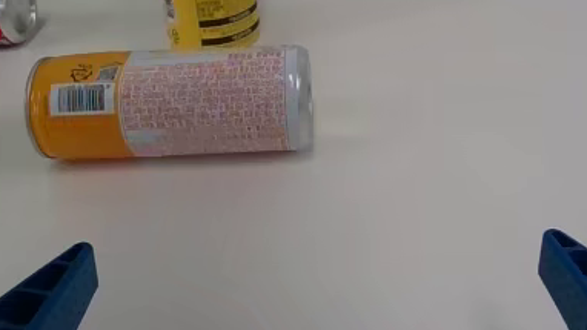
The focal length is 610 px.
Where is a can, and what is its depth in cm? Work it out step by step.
Location: (252, 100)
Edges: (25, 109), (310, 97)
Size in the image = √((310 − 25)² + (109 − 97)²) = 285 px
True size ≈ 13.3 cm
Distance = focal length × true size ÷ size in the image = 610 × 13.3 ÷ 285 = 28.5 cm
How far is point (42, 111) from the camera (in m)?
0.279
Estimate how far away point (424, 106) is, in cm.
33.6
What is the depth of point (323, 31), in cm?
42.6
